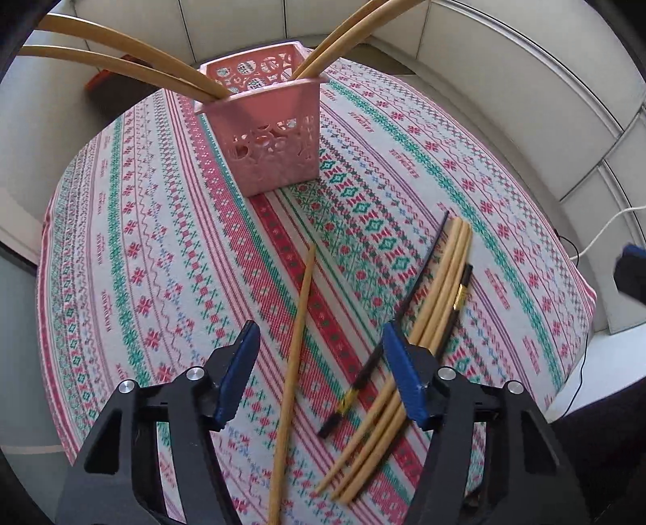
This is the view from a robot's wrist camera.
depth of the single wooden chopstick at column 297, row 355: 154 millimeters.
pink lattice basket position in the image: column 278, row 139
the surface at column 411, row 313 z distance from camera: 169 millimeters.
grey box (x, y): Not visible.
